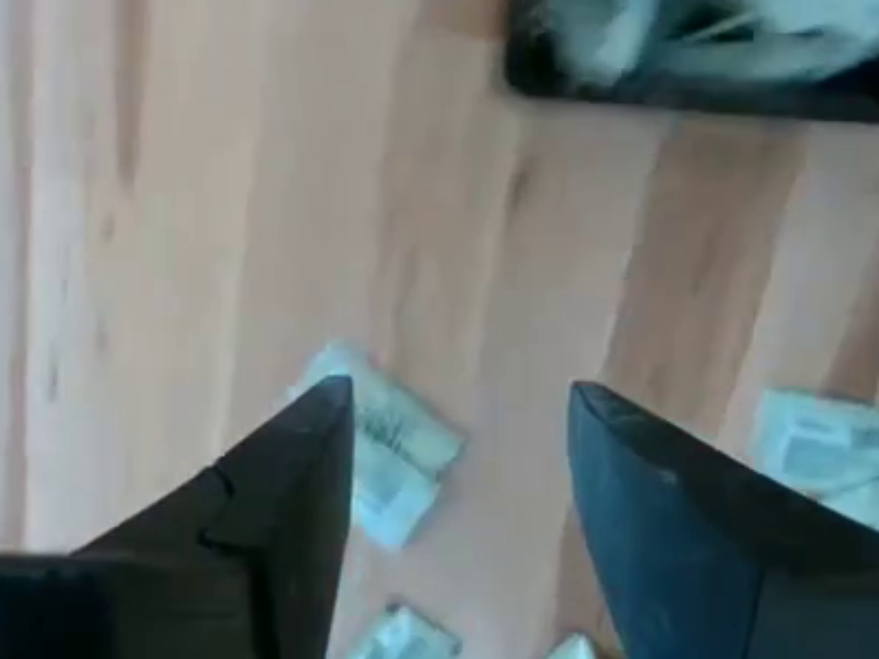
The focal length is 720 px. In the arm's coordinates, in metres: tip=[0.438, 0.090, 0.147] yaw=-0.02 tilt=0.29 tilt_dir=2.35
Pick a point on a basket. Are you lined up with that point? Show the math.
Basket: pixel (754, 3)
Spot straight below the gripper: (522, 290)
Error right in the image ~ 0.056 m
Error up in the image ~ 0.078 m
Image right, in the arm's axes = (cos(yaw), sin(yaw)) = (cos(-0.02), sin(-0.02)) = (1.000, -0.020)
Image up, in the arm's axes = (-sin(yaw), cos(yaw)) = (0.020, 1.000)
Move = error right * image right + error up * image up = 0.056 * (1.000, -0.020) + 0.078 * (0.020, 1.000) = (0.058, 0.077) m
Target = tip + move = (0.438, 0.090) + (0.058, 0.077) = (0.496, 0.167) m
Length of the move = sqrt(0.058**2 + 0.077**2) = 0.096 m
Lined up (within 0.02 m)? 0.096 >= 0.02, so no
